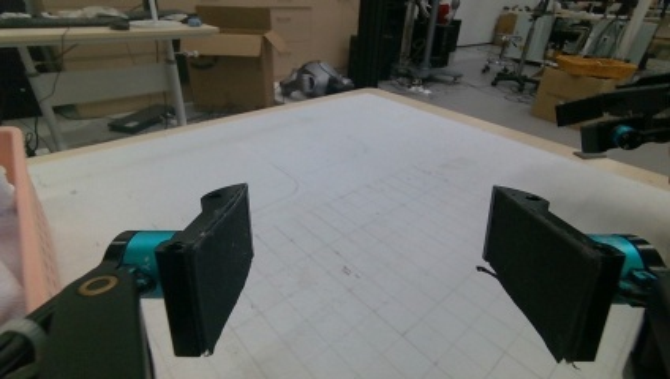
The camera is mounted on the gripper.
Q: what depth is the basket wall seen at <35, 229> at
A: 0.16 m
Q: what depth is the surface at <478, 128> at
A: 0.54 m
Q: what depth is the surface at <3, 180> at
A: 0.18 m
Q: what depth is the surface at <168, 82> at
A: 1.89 m
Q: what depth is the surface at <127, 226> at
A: 0.29 m
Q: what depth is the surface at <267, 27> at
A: 2.29 m
